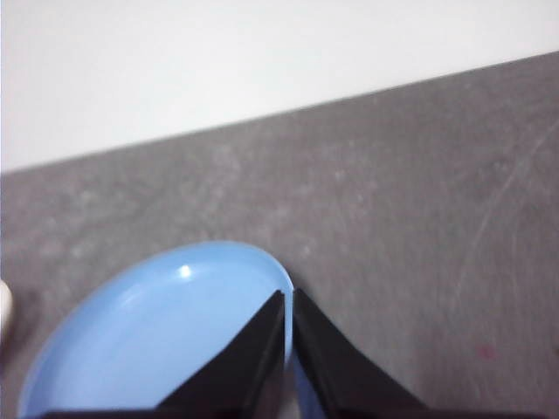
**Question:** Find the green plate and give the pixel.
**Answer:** I can't see the green plate here.

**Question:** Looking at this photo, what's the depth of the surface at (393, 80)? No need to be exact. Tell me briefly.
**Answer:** Close to 67 centimeters.

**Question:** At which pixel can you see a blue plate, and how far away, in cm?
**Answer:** (165, 336), 31 centimeters

